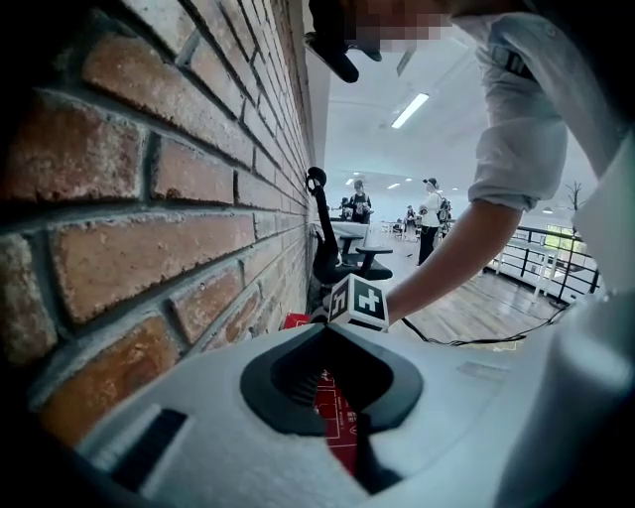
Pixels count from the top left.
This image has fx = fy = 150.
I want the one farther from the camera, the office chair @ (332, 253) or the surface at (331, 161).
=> the surface at (331, 161)
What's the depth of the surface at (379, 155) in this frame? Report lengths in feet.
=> about 10.9 feet
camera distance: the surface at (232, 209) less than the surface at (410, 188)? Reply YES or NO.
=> YES
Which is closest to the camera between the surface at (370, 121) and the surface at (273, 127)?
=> the surface at (273, 127)
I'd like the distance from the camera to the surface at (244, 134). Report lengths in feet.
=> about 0.6 feet
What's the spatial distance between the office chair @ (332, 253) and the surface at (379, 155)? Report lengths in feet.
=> about 12.1 feet
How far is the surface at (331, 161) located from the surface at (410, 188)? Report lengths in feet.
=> about 8.4 feet
